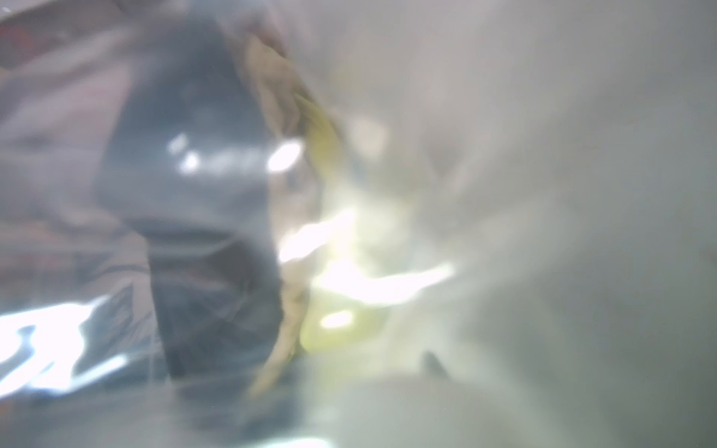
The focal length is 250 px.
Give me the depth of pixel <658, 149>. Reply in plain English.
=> Looks like 6.8 cm.
